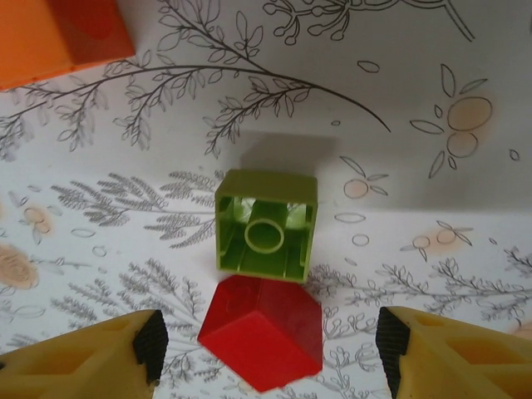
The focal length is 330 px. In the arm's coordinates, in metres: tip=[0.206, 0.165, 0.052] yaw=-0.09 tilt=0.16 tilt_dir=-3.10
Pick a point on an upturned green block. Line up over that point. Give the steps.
Upturned green block: pixel (266, 223)
Spot straight below the gripper: (280, 276)
Error right in the picture ≈ -0.006 m
Error up in the picture ≈ 0.015 m
Picture right, in the arm's axes = (cos(yaw), sin(yaw)) = (cos(-0.09), sin(-0.09)) = (0.996, -0.090)
Picture up, in the arm's axes = (-sin(yaw), cos(yaw)) = (0.090, 0.996)
Move = error right × picture right + error up × picture up = -0.006 × (0.996, -0.090) + 0.015 × (0.090, 0.996) = (-0.005, 0.015) m
New position = tip + move = (0.206, 0.165) + (-0.005, 0.015) = (0.201, 0.180) m
Distance to move = √((-0.005)² + 0.015²) = 0.016 m
Already lined up (within 0.02 m)? 0.016 < 0.02, so yes
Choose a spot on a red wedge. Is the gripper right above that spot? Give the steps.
Red wedge: pixel (264, 332)
Spot straight below the gripper: (280, 276)
Error right in the picture ≈ -0.005 m
Error up in the picture ≈ -0.021 m
Picture right, in the arm's axes = (cos(yaw), sin(yaw)) = (cos(-0.09), sin(-0.09)) = (0.996, -0.090)
Picture up, in the arm's axes = (-sin(yaw), cos(yaw)) = (0.090, 0.996)
Move = error right × picture right + error up × picture up = -0.005 × (0.996, -0.090) + (-0.021) × (0.090, 0.996) = (-0.007, -0.020) m
New position = tip + move = (0.206, 0.165) + (-0.007, -0.020) = (0.199, 0.145) m
Distance to move = √((-0.007)² + (-0.020)²) = 0.021 m
Lined up (within 0.02 m)? 0.021 ≥ 0.02, so no
